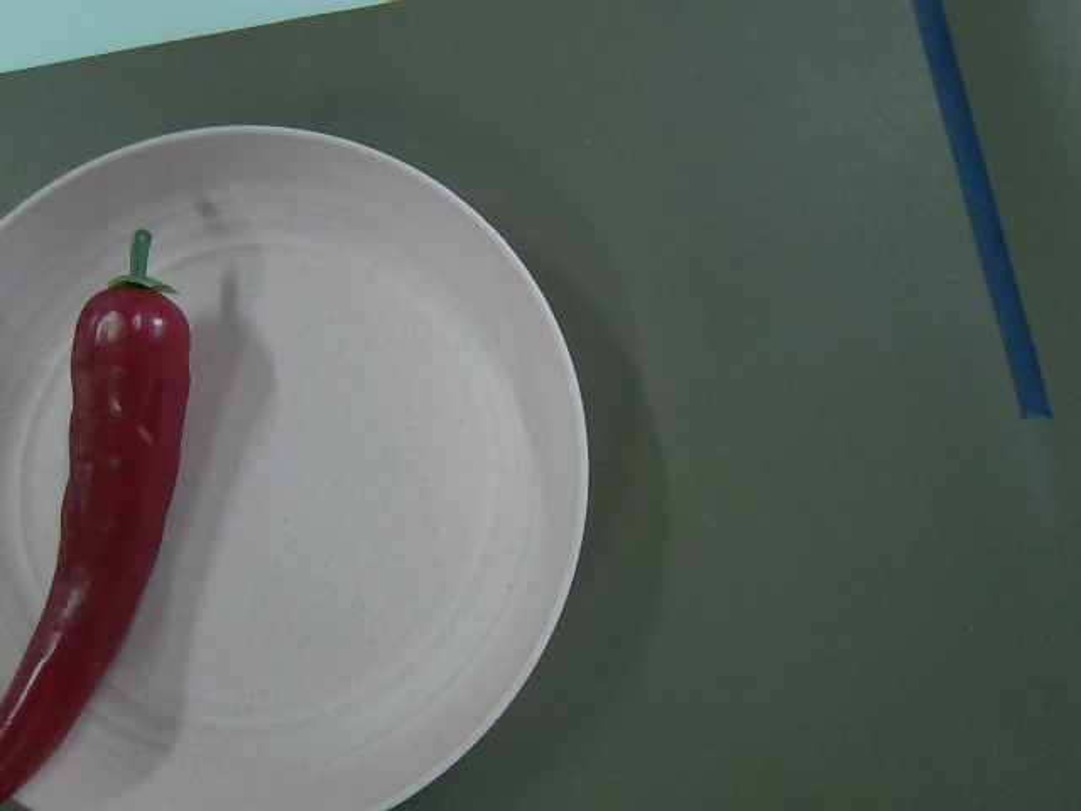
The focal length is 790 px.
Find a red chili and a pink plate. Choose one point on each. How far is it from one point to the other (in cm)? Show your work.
Red chili: pixel (112, 509), depth ≈ 24.3 cm
Pink plate: pixel (391, 509), depth ≈ 26.3 cm
Offset across the image ≈ 8.2 cm
Depth offset = 26.3 − 24.3 = 2.0 cm
Straight-line distance = √(offset across the image² + depth offset²) = √(8.2² + 2.0²) = 8.4 cm
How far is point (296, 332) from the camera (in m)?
0.273
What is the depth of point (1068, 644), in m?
0.259
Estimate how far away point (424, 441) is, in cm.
26.6
